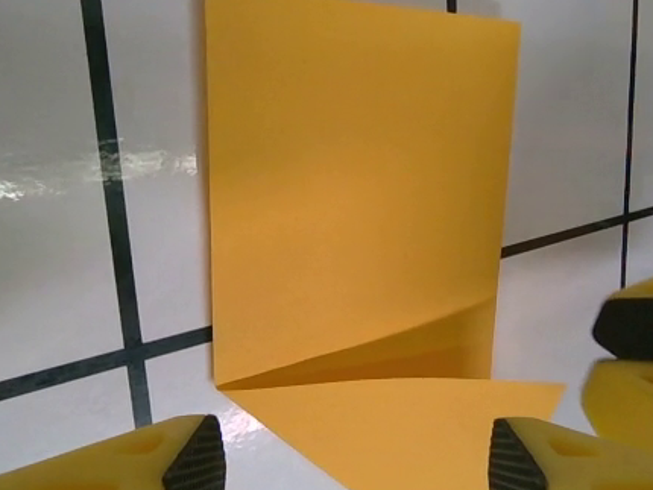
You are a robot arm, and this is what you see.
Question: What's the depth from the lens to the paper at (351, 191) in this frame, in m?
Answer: 0.159 m

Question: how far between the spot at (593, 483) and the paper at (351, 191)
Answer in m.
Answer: 0.103 m

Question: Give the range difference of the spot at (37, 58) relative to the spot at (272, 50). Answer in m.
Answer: -0.026 m

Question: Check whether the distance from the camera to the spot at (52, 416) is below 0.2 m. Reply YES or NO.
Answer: YES

